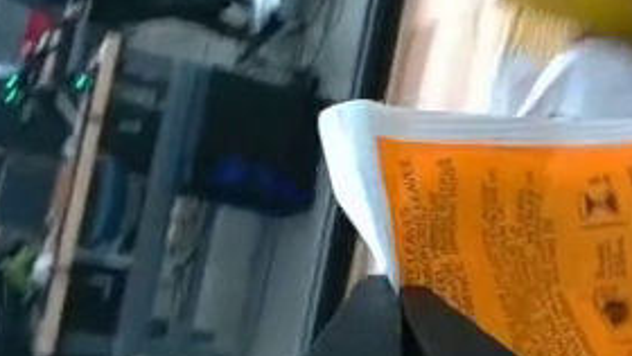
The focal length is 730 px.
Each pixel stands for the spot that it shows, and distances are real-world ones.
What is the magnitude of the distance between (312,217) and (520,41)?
237.9 centimetres

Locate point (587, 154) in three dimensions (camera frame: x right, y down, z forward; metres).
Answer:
(0.046, -0.004, 0.123)

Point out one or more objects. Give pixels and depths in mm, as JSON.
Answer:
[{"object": "orange sachet", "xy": [540, 282], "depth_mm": 119}]

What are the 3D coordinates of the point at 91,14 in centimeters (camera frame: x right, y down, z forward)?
(-95.7, -69.8, 315.9)

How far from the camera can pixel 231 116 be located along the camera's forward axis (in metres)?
2.687

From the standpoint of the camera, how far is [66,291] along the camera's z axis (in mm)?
2831

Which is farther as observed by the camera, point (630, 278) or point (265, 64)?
point (265, 64)

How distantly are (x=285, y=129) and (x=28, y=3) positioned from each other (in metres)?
1.197

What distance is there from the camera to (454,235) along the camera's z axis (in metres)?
0.116

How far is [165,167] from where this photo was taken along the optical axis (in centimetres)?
285.7

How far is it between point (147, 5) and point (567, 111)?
3.336 meters

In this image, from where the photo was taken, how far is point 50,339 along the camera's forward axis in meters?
2.760

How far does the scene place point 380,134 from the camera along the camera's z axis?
4.55 inches

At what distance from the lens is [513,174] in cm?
12.0

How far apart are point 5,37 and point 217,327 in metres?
1.917

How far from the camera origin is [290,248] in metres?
2.865

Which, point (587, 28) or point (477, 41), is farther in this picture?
point (477, 41)

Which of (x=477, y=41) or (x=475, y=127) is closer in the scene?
(x=475, y=127)
